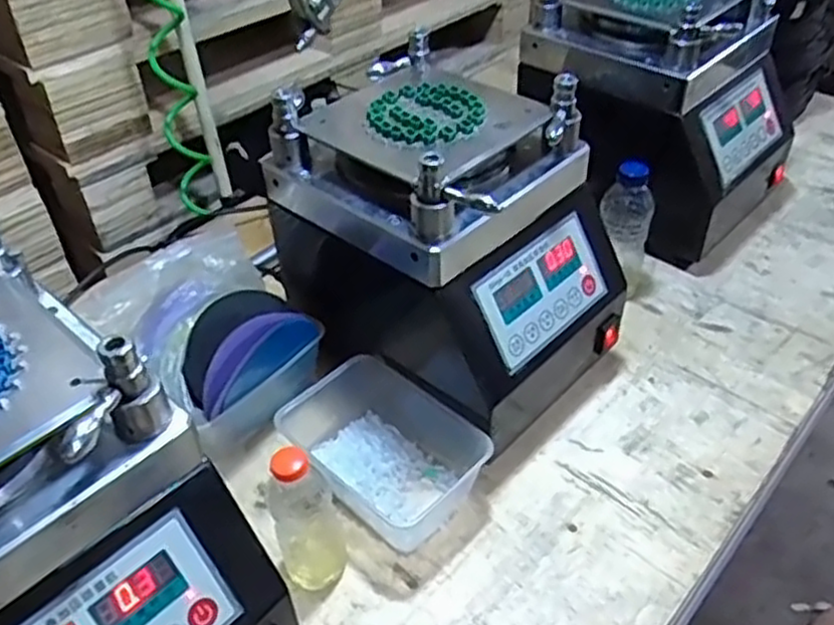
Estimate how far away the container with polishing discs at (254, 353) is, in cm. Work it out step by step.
Edge pixels: (193, 405), (312, 318)
Actual size: about 14.3 cm
Size in the image = sqrt((312 - 193)^2 + (405 - 318)^2) = 147 px
Focal length: about 750 px
Distance from the camera = focal length * actual size / size in the image = 750 * 14.3 / 147 = 73.0 cm
